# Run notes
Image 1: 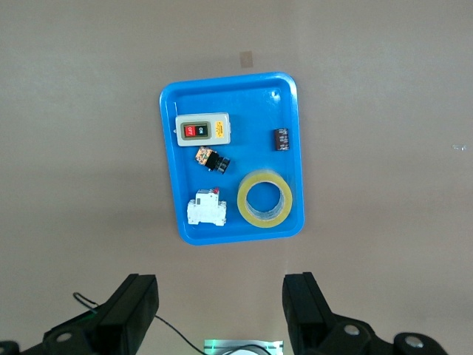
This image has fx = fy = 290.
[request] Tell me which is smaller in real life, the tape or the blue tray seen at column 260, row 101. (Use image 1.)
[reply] The tape.
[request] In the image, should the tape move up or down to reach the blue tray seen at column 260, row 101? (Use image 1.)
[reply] Up.
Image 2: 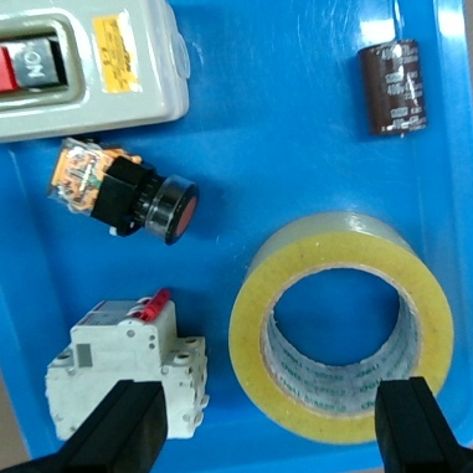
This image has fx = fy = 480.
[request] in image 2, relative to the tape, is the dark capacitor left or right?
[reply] Right.
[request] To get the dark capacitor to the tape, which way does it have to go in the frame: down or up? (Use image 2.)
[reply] Down.
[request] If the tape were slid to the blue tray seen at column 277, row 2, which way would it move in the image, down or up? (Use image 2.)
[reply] Up.
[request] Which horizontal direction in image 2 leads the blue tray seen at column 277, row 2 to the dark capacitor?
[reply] Right.
